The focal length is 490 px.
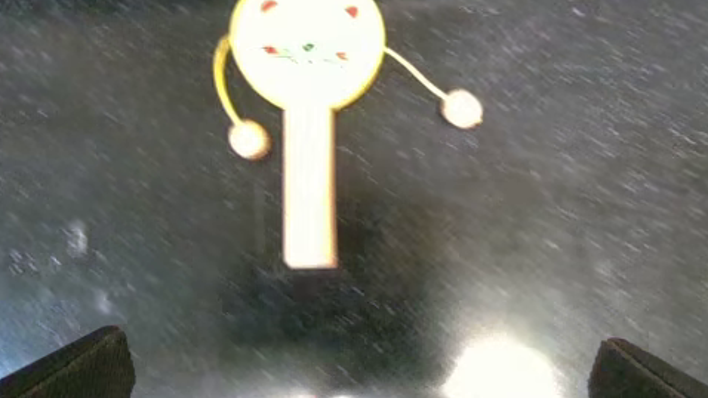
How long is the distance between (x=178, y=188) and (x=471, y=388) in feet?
0.408

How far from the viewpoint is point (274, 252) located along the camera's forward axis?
0.171 metres

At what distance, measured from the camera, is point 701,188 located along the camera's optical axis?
7.12 inches

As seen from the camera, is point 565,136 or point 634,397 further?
point 565,136

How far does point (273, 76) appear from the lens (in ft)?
0.526

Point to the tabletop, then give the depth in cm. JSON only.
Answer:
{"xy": [690, 188], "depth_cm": 18.1}

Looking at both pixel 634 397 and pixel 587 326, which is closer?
pixel 634 397

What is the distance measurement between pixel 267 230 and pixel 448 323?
72 mm

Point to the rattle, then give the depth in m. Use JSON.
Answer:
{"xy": [302, 56], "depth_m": 0.162}

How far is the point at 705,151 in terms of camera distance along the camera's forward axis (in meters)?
0.182

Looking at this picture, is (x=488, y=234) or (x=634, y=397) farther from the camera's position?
(x=488, y=234)

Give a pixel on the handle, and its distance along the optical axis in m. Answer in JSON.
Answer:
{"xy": [308, 203], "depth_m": 0.160}

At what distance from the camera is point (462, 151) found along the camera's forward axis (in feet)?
0.581

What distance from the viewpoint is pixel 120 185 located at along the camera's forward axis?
0.170 metres

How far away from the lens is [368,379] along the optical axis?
169 mm

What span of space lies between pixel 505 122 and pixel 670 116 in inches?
2.57

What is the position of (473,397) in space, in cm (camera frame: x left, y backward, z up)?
(-4.2, -17.0, -6.9)

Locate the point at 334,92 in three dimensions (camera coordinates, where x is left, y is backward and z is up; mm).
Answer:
(7, -163, 36)

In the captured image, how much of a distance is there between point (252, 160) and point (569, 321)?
12.8 cm

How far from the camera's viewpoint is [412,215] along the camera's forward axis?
17.4cm
